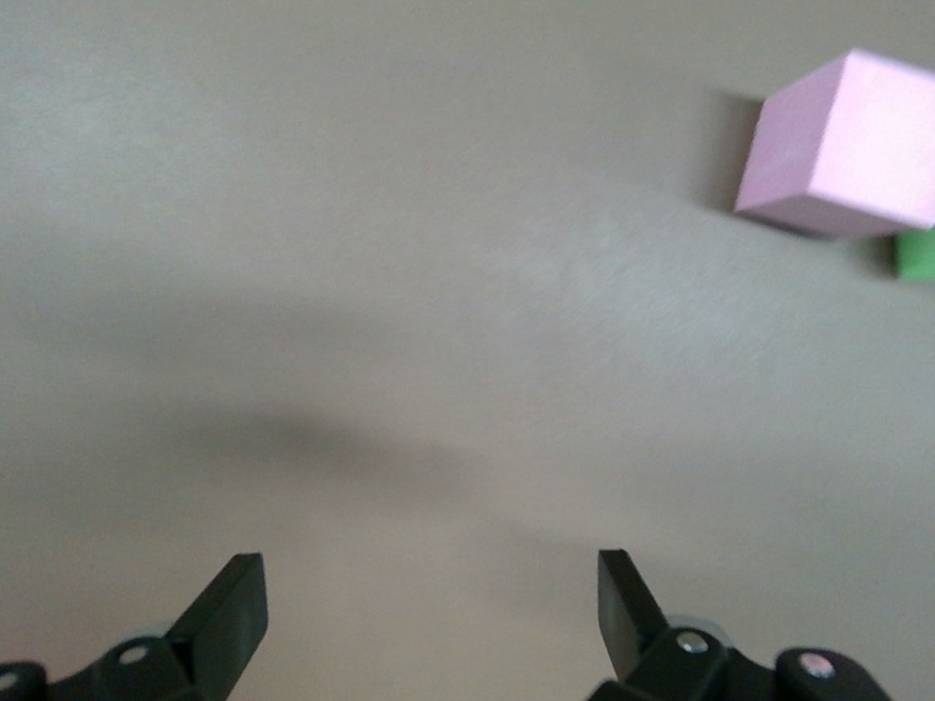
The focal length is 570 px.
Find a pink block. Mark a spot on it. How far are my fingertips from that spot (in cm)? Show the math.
Where the fingertips would meet: pixel (433, 558), depth ≈ 16.4 cm
Pink block: pixel (842, 154), depth ≈ 24.1 cm
Forward = object depth - fingertip depth = 24.1 - 16.4 = 7.7 cm
Right of the fingertips ≈ 17.1 cm
Down from the fingertips ≈ -14.5 cm
Total distance = √(forward² + right² + down²) = √(7.7² + 17.1² + (-14.5)²) = 23.7 cm
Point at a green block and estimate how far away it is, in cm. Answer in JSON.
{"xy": [913, 244], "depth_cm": 29.7}
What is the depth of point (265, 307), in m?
0.290
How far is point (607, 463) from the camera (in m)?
0.310
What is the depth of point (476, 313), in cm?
29.8
